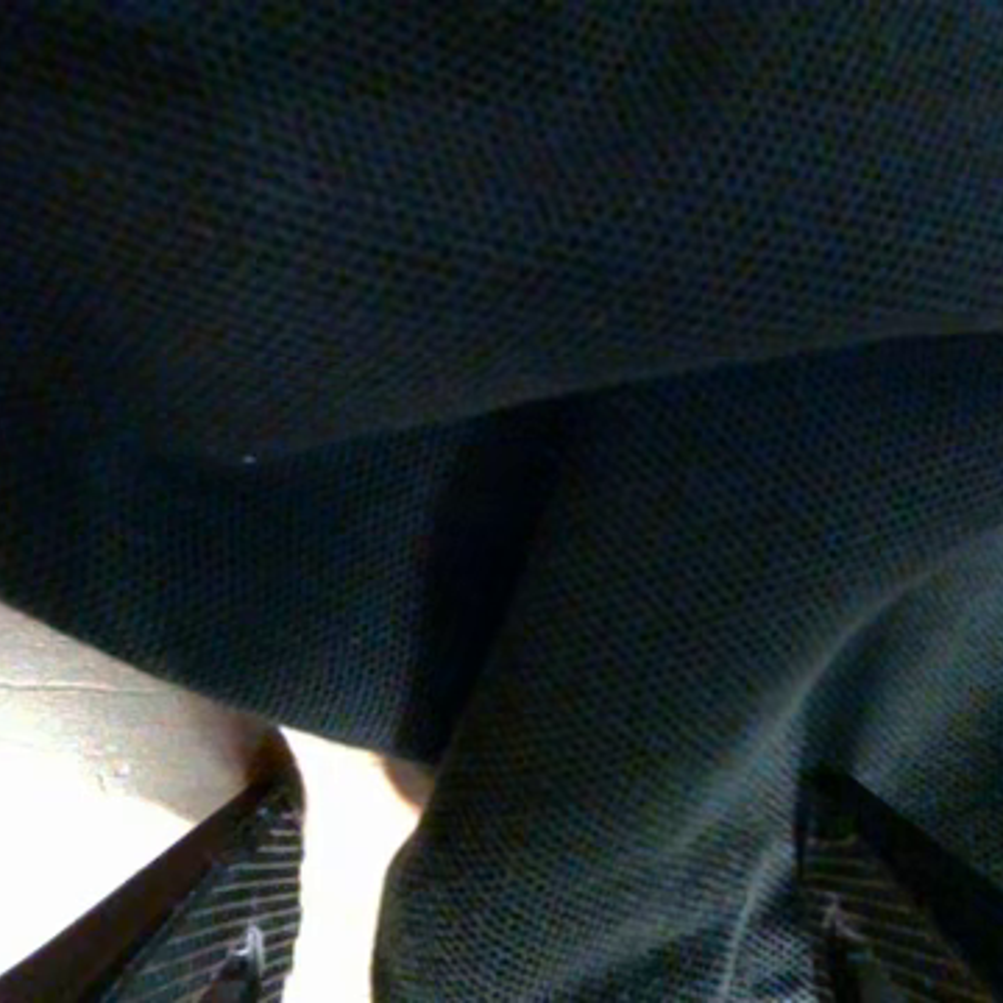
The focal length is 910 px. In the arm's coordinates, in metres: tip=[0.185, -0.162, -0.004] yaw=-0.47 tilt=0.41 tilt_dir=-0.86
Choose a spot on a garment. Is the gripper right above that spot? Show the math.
Garment: at (670, 402)
Going straight down, the gripper lands at: (521, 822)
Gap right in the image ~ 0.010 m
Gap up in the image ~ 0.050 m
Image right, in the arm's axes = (cos(yaw), sin(yaw)) = (cos(-0.47), sin(-0.47)) = (0.892, -0.453)
Image up, in the arm's axes = (-sin(yaw), cos(yaw)) = (0.453, 0.892)
Move = gap right * image right + gap up * image up = 0.010 * (0.892, -0.453) + 0.050 * (0.453, 0.892) = (0.032, 0.040) m
New position = tip + move = (0.185, -0.162) + (0.032, 0.040) = (0.217, -0.122) m
Distance to move = sqrt(0.032**2 + 0.040**2) = 0.051 m
Lined up (within 0.02 m)? 0.051 >= 0.02, so no
